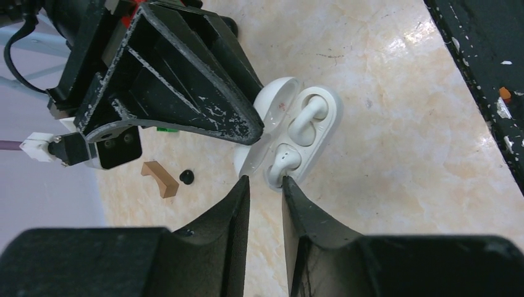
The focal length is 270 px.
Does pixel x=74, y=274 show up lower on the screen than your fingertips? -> Yes.
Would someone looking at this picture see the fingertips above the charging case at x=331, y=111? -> No.
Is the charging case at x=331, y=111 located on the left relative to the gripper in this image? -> No
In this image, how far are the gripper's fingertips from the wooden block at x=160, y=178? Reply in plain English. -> Around 13.6 inches to the wooden block at x=160, y=178.
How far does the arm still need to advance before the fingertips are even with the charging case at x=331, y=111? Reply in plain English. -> 0.7 inches or so.
